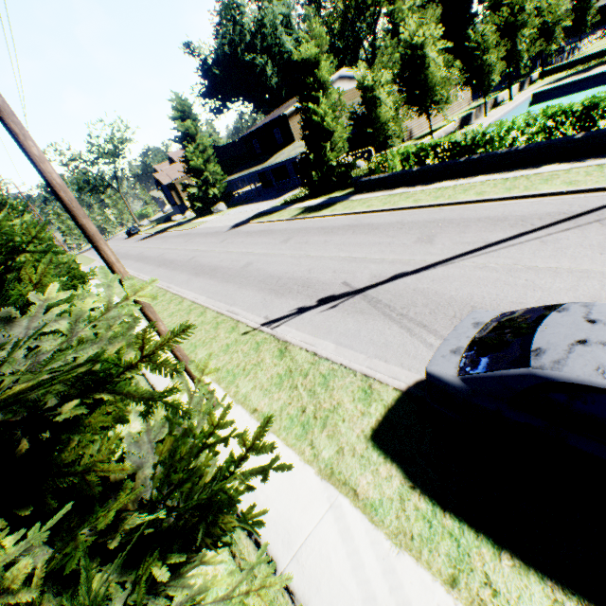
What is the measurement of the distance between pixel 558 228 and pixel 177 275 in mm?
18042

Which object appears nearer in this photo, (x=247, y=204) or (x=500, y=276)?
(x=500, y=276)

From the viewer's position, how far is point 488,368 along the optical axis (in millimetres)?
3449

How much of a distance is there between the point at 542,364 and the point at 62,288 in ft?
15.0

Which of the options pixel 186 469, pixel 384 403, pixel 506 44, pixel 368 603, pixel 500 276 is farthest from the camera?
pixel 506 44

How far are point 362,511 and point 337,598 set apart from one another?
892mm

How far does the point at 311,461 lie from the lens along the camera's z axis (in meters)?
4.73

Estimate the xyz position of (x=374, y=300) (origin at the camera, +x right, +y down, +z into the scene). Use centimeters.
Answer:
(192, -6, 816)

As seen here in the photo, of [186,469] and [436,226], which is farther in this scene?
[436,226]

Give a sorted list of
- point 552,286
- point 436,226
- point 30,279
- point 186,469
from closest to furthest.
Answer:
point 30,279 < point 186,469 < point 552,286 < point 436,226

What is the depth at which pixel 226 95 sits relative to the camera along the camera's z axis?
5703 centimetres

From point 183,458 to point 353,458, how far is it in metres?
2.78

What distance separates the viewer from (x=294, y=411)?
5.73 meters

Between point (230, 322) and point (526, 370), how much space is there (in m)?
8.37

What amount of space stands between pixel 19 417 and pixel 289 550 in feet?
11.4

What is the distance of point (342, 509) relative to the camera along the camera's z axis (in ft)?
13.1

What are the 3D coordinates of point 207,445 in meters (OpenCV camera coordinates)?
(-0.86, 1.29, 2.75)

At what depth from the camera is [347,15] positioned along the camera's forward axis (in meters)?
46.1

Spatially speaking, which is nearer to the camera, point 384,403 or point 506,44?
point 384,403

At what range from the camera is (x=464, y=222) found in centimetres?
1017

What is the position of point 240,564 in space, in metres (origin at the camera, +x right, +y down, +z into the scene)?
(-0.82, 3.41, 3.95)

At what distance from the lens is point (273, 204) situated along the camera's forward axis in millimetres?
28672

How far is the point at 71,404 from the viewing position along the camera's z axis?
231 centimetres
